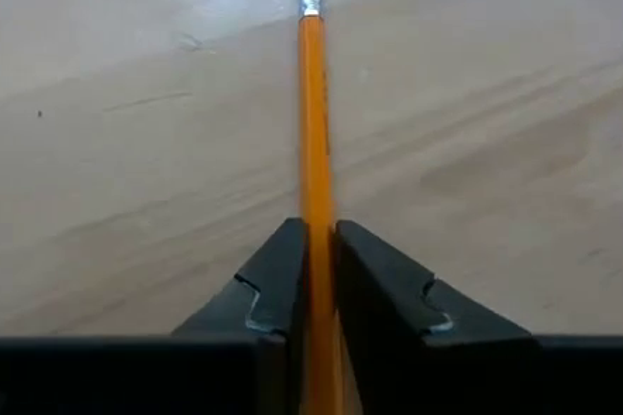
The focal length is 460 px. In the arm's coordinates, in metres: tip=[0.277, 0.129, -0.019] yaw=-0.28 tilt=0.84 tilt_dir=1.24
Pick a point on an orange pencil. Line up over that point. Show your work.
Orange pencil: pixel (322, 371)
Spot straight below the gripper: (328, 245)
Offset right in the image ≈ -0.003 m
Offset up in the image ≈ -0.029 m
Image right, in the arm's axes = (cos(yaw), sin(yaw)) = (cos(-0.28), sin(-0.28)) = (0.961, -0.276)
Image up, in the arm's axes = (-sin(yaw), cos(yaw)) = (0.276, 0.961)
Move = offset right * image right + offset up * image up = -0.003 * (0.961, -0.276) + (-0.029) * (0.276, 0.961) = (-0.011, -0.027) m
Goal = tip + move = (0.277, 0.129) + (-0.011, -0.027) = (0.266, 0.102) m
Distance to move = sqrt((-0.011)^2 + (-0.027)^2) = 0.029 m
Lined up before moving (within 0.02 m)? 0.029 >= 0.02, so no
